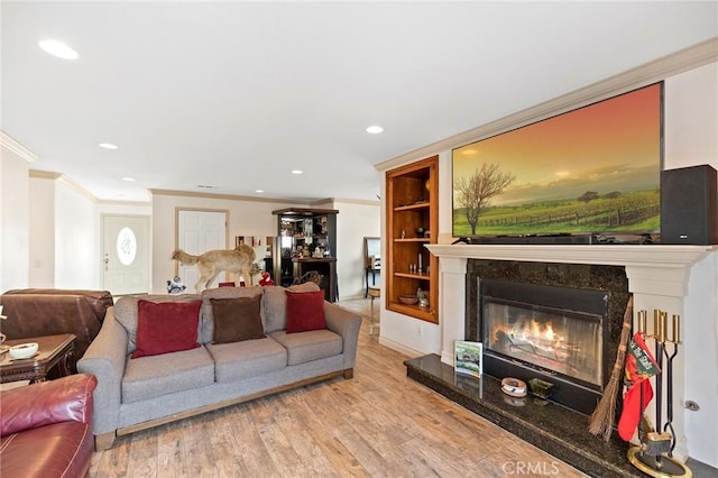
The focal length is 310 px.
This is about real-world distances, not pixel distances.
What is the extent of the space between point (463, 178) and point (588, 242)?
4.27ft

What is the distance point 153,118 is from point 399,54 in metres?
2.20

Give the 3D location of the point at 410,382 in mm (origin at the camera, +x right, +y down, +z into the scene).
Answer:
(507, 1419, 3078)

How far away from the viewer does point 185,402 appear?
235 centimetres

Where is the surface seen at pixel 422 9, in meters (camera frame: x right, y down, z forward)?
(0.28, -1.03, 1.39)

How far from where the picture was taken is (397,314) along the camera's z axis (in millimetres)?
3992

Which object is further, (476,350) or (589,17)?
(476,350)

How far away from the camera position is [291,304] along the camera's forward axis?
3.26 m

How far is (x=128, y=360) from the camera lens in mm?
2420

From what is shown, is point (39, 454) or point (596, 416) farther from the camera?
point (596, 416)

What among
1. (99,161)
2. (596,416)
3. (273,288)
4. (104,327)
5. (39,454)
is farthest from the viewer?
(99,161)

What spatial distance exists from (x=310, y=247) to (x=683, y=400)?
250 inches

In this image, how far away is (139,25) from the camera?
1500 mm

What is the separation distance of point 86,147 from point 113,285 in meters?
5.76

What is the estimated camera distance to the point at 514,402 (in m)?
2.40

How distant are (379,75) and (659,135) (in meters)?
1.77

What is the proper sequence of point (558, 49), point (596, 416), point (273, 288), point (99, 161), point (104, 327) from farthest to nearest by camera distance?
point (99, 161) > point (273, 288) > point (104, 327) > point (596, 416) > point (558, 49)

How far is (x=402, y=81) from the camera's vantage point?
6.69 ft

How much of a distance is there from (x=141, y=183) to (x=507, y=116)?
589 cm

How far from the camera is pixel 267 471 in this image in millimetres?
1887

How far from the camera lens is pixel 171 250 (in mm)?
6375

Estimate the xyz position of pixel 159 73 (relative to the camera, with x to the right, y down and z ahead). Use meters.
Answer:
(-1.25, -1.04, 1.94)

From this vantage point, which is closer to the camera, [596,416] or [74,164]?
[596,416]
